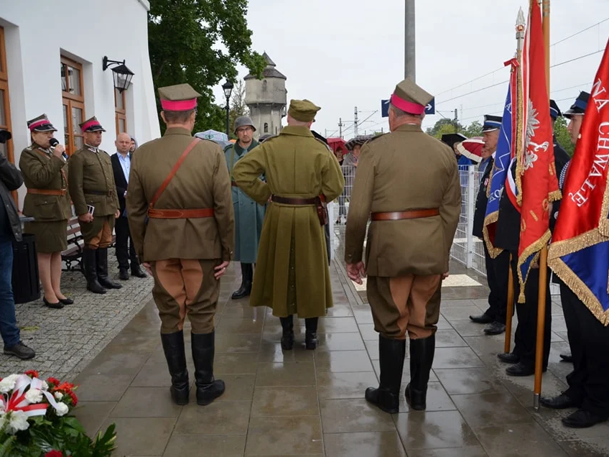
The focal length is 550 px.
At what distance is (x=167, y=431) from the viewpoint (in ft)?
11.3

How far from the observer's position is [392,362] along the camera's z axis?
359 centimetres

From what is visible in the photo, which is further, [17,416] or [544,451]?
[544,451]

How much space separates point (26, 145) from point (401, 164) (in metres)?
5.87

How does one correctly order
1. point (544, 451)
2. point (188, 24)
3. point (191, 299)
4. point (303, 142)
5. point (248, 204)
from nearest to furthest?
point (544, 451) → point (191, 299) → point (303, 142) → point (248, 204) → point (188, 24)

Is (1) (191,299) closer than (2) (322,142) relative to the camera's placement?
Yes

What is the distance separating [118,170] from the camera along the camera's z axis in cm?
763

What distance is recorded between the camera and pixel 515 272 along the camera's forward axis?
442 cm

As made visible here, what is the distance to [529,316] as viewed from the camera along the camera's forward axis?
14.1ft

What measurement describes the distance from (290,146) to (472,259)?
4487 millimetres

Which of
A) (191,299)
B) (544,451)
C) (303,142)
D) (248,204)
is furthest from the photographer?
(248,204)

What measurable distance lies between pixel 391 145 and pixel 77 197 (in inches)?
179

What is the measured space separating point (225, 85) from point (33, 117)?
13.9m

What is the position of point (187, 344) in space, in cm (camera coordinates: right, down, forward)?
(-108, 107, 512)

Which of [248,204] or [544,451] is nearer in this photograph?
[544,451]

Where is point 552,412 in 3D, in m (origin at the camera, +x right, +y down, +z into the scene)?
(1.64, 1.21, 3.61)

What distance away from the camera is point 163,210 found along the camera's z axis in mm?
3721

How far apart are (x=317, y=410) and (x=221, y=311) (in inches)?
106

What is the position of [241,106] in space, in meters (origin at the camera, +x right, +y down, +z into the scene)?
(-4.91, -9.54, 43.36)

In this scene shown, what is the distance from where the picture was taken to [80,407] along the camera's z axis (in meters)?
3.72

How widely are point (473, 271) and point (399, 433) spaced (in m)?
4.98

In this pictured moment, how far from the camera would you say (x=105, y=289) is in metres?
7.08

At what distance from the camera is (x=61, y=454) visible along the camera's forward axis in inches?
93.4
